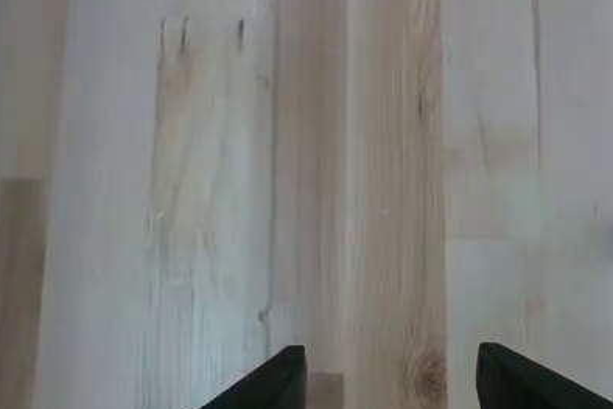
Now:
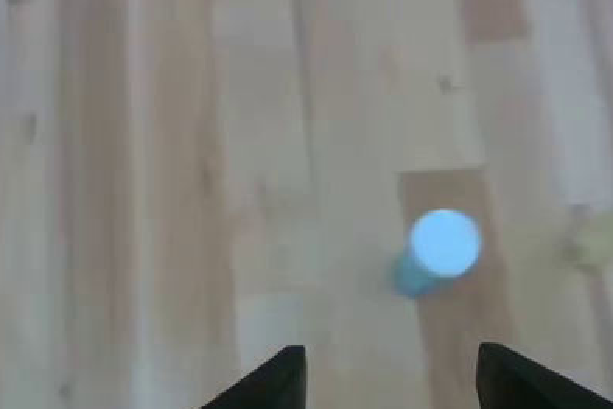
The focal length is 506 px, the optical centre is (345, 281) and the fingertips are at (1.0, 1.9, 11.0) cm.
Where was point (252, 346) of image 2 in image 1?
[460, 293]
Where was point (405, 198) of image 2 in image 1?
out of view
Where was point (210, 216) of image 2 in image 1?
[424, 150]
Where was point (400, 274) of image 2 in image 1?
out of view
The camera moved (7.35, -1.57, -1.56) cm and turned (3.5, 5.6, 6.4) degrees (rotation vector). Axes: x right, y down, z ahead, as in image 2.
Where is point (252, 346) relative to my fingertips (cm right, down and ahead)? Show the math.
Same point in image 1: (460, 293)
Lens distortion: small
With the camera's turn undone = (460, 293) rotated by (-3.5, -5.6, -6.4) degrees = (412, 314)
Shift in x = 412 - 252 = 160 px
Pixels from centre = 412 - 345 = 67 px
Depth = (focal length × move right - pixels from centre × move ahead) / shift = (506 × 7.35 - 67 × (-1.56)) / 160 = (3719.1 - (-104.52)) / 160 = 3823.62 / 160 = 23.9 cm
Right of the camera = (x - centre x) × depth / focal length = (252 - 345) × 23.9 / 506 = -4.4 cm
Down from the camera = (y - centre y) × depth / focal length = (346 - 281) × 23.9 / 506 = 3.1 cm
From the fingertips = (right, down, depth) - fingertips = (-4.4, 3.1, 23.9) - (1.0, 1.9, 11.0) = (-5.4, 1.2, 12.9) cm
Between the fingers? no
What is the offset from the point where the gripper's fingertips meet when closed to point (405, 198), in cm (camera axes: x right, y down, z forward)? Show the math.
Same point in image 1: out of view, so can't triangulate
Depth ≈ 26.0 cm
Right of the camera = (x - centre x) × depth / focal length = (405 - 345) × 26.0 / 506 = 3.1 cm
Down from the camera = (y - centre y) × depth / focal length = (198 - 281) × 26.0 / 506 = -4.3 cm
From the fingertips = (right, down, depth) - fingertips = (3.1, -4.3, 26.0) - (1.0, 1.9, 11.0) = (2.1, -6.2, 15.0) cm
Between the fingers? no
